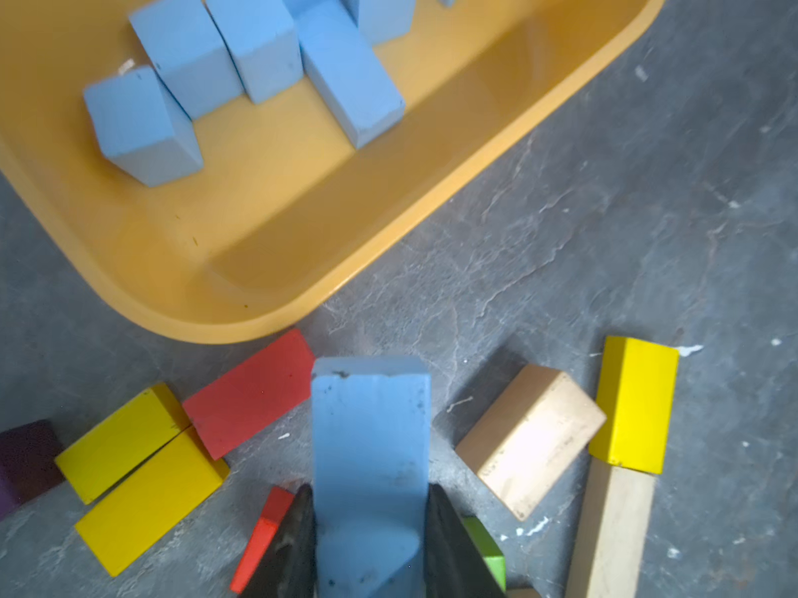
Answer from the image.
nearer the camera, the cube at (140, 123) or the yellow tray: the cube
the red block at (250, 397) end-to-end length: 6.1 cm
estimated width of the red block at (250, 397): 2.9 cm
